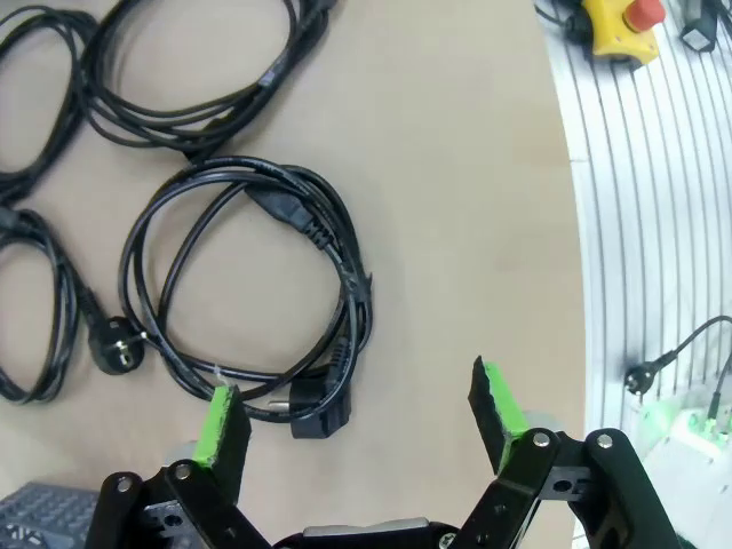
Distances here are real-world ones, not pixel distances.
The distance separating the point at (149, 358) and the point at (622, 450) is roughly 276mm.
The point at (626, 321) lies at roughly 408mm from the camera.
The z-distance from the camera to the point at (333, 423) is 236mm.
